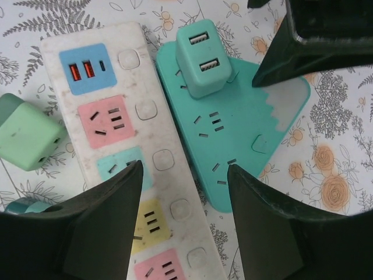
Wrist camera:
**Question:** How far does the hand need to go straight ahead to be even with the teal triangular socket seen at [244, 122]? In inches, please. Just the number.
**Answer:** 2.1

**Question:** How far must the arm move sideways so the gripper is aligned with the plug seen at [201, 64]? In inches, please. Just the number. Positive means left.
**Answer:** -0.4

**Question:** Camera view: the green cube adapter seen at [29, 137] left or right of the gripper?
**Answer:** left

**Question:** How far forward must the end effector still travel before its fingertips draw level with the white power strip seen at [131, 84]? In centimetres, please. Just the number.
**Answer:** 6.6

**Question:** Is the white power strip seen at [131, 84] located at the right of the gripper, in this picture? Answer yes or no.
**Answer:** no

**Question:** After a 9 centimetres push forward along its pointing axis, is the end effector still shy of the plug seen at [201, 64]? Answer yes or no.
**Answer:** no

